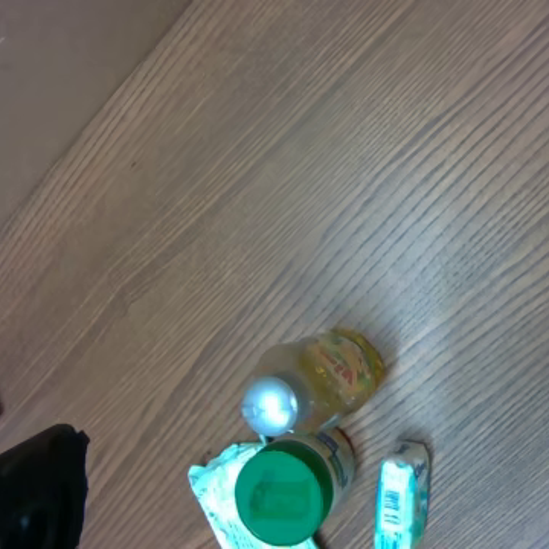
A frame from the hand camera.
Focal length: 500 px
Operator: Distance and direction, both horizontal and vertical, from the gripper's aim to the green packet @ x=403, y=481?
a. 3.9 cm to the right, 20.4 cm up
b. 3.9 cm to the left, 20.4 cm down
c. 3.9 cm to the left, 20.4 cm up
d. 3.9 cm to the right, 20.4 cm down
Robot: d. 3.9 cm to the right, 20.4 cm down
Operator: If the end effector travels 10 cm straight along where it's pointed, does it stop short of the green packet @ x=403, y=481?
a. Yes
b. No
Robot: a. Yes
